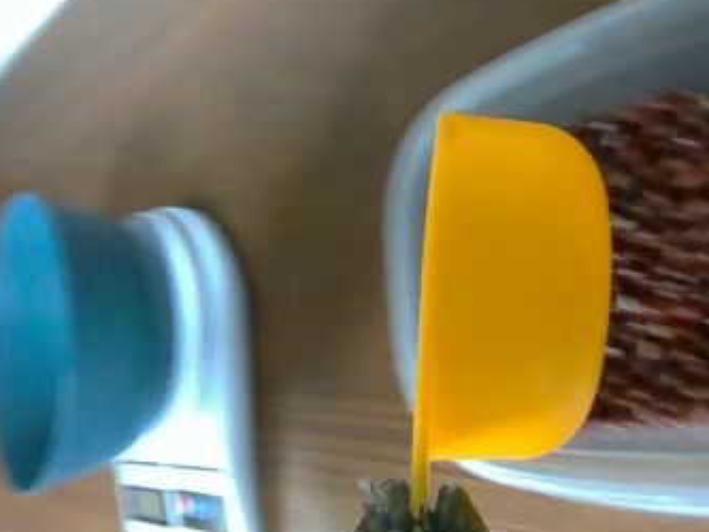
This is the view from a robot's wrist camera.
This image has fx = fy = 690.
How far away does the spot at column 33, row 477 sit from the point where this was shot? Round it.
approx. 17 inches
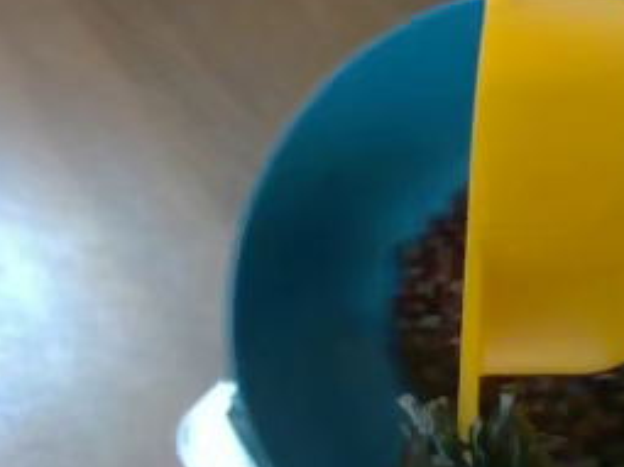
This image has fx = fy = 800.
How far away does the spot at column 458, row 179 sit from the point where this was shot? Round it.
approx. 11 inches
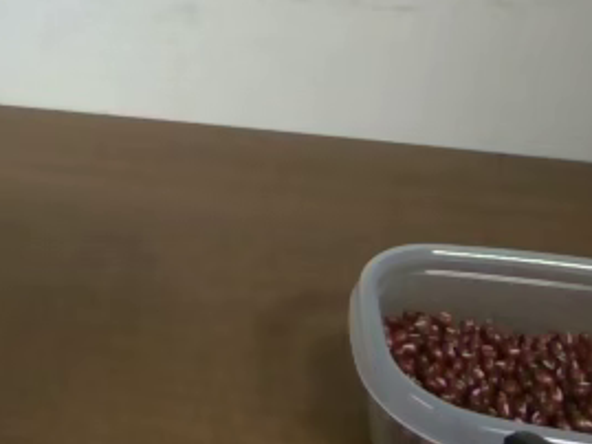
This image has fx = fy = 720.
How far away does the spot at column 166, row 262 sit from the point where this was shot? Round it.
approx. 17 inches
